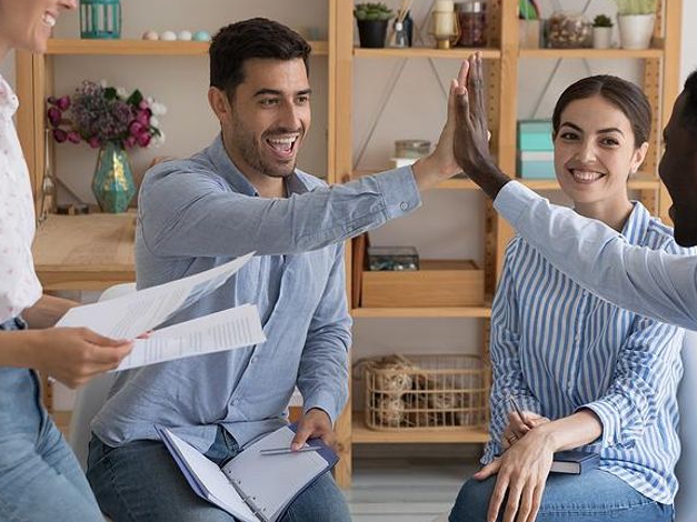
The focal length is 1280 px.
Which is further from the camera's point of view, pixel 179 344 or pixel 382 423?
pixel 382 423

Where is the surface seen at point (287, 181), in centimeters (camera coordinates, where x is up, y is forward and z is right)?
(15, 245, -12)

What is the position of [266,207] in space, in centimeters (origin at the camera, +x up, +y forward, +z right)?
(9, 210, -13)

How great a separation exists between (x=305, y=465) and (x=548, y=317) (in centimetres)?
51

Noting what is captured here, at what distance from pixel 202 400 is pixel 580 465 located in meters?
0.67

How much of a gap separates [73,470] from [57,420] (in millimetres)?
2326

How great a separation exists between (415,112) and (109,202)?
100 centimetres

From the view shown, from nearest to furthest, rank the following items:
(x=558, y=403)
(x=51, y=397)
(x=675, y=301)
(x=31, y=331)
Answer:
1. (x=31, y=331)
2. (x=675, y=301)
3. (x=558, y=403)
4. (x=51, y=397)

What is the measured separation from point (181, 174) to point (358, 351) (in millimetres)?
1997

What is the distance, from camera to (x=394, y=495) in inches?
151

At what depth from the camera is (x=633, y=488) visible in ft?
6.95

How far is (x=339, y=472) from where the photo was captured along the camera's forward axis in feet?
12.8

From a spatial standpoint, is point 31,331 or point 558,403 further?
point 558,403

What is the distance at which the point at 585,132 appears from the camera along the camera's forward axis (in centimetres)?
235

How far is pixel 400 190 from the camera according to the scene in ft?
6.56

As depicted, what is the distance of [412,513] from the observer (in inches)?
145

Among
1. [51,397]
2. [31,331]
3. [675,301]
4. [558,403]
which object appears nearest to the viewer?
[31,331]

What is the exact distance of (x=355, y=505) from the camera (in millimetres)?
3753

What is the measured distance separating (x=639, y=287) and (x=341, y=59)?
1.98 metres

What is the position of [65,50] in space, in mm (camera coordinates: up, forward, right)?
(608, 3718, -817)

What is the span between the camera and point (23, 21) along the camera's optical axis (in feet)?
4.93

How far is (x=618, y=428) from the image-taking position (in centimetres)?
213
